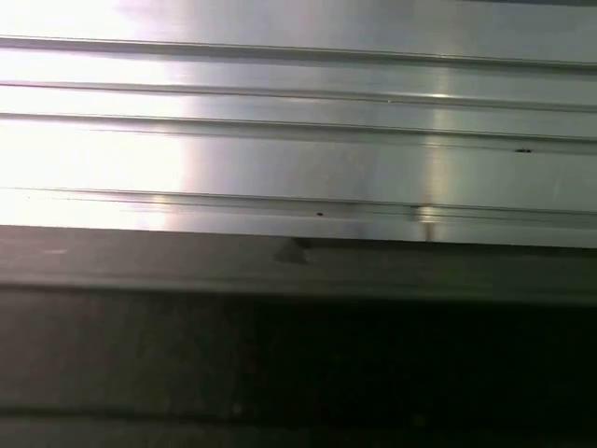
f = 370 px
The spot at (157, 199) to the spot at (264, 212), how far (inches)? Approximately 2.5 inches.
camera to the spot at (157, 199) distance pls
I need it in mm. Approximately 217 millimeters.
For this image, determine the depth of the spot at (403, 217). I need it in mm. Approximately 220 millimeters.
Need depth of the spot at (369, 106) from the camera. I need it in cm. Approximately 20.7 centimeters.
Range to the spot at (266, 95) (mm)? Approximately 198 millimeters.
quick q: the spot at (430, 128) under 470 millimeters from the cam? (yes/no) Yes.
